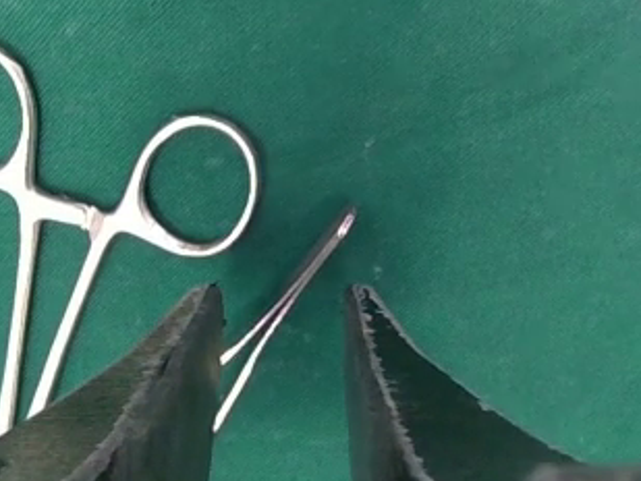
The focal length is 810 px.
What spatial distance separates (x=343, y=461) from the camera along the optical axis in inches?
7.04

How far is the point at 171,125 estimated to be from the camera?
147mm

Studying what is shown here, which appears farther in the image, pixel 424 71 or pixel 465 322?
pixel 465 322

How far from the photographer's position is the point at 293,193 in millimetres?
152

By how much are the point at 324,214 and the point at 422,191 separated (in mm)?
19

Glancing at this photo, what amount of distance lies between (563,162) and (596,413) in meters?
0.06

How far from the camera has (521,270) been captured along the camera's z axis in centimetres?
15.7

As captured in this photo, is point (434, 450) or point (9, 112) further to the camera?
point (9, 112)

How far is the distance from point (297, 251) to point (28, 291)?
5.5 cm

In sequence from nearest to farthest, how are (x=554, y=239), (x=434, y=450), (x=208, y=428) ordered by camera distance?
(x=434, y=450) < (x=208, y=428) < (x=554, y=239)

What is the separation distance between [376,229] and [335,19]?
0.04 metres

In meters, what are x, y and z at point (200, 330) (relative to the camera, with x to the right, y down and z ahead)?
(-0.018, 0.013, 0.124)

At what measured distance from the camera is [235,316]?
16.5cm

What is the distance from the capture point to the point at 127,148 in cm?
15.0

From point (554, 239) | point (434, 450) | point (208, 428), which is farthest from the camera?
point (554, 239)

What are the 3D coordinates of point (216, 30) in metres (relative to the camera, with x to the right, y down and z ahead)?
(-0.018, -0.037, 0.140)

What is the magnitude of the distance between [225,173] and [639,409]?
9.8 centimetres

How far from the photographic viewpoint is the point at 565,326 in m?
0.16

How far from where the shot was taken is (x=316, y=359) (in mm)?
168

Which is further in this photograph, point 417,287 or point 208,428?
point 417,287

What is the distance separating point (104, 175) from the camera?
0.15 metres

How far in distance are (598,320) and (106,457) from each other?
111 mm

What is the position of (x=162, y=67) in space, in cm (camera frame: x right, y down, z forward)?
(-2.8, -3.1, 14.3)
